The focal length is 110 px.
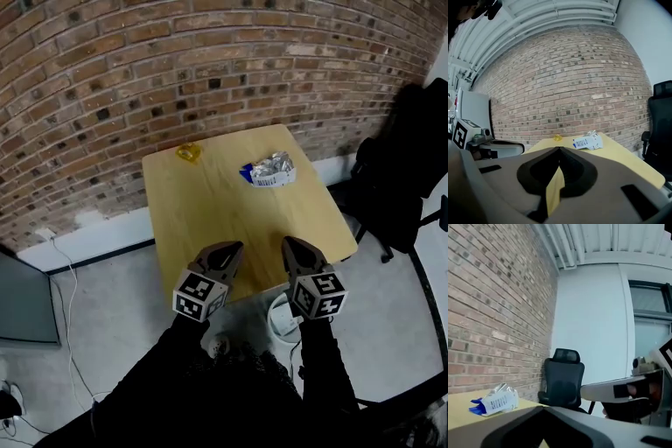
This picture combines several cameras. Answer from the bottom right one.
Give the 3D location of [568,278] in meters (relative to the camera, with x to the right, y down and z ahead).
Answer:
(0.167, -1.016, 1.912)

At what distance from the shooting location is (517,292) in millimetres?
848

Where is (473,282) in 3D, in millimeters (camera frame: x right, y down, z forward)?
(-446, -313, 472)

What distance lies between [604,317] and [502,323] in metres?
1.339

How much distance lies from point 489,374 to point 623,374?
146.4 centimetres

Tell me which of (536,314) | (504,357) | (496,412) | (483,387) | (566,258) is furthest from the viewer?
(566,258)

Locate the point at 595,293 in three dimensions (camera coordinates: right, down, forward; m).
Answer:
(0.553, -0.653, 1.698)

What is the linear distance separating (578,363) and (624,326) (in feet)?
2.697

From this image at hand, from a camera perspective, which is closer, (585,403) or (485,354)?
(485,354)

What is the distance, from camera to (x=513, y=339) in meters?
0.812

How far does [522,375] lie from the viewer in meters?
0.916

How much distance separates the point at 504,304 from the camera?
0.715 metres

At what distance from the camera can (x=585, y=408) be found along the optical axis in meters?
1.261

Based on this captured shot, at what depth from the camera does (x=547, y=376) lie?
3.994ft

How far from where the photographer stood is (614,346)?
4.650ft

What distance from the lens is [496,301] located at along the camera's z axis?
64.3 cm

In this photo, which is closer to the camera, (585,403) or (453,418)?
(453,418)

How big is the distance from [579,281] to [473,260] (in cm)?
166.1

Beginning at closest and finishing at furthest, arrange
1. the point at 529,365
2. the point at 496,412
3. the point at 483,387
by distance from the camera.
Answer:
the point at 496,412
the point at 483,387
the point at 529,365

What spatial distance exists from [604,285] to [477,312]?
179.4cm

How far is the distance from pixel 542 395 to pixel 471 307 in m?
0.847

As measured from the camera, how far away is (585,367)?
4.688ft
